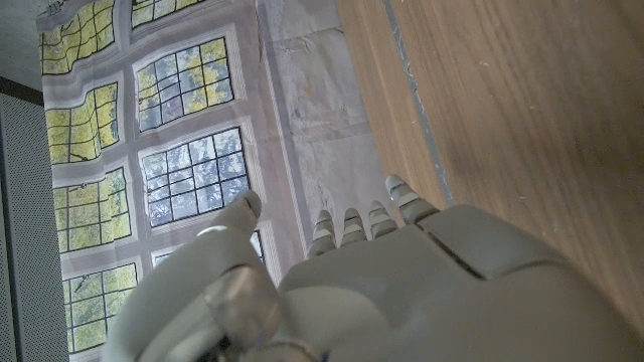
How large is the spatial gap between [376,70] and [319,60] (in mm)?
214

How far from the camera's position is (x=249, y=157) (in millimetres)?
511

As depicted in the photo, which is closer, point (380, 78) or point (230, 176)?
point (380, 78)

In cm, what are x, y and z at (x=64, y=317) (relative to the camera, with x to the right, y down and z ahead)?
(-62.4, 29.6, 55.4)

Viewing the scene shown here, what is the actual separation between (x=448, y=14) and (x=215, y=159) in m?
0.490

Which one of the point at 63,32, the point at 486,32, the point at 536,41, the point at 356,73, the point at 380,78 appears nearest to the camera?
the point at 536,41

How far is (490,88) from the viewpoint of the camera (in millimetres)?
148

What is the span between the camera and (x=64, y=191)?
60.5 cm

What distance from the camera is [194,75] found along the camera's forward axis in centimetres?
55.4

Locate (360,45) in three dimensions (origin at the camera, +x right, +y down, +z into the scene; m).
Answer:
(0.082, -0.246, 0.423)

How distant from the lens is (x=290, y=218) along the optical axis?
0.489 metres

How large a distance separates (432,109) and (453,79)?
4.5cm

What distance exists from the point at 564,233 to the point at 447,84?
0.418 ft

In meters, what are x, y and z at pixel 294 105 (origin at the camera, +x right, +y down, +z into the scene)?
(-0.053, -0.175, 0.519)

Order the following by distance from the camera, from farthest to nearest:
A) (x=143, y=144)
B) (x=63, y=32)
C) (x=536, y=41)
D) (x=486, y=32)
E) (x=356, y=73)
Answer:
(x=63, y=32)
(x=143, y=144)
(x=356, y=73)
(x=486, y=32)
(x=536, y=41)

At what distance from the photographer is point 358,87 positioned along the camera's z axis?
1.705ft

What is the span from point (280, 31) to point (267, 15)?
5.2cm

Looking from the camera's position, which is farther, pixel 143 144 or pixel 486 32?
pixel 143 144

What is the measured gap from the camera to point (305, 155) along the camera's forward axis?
50.3cm

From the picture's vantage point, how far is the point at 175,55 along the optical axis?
0.570 meters

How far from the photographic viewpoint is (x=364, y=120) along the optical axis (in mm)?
509

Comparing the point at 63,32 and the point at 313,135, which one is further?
the point at 63,32

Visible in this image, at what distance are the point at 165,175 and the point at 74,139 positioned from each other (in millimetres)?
359
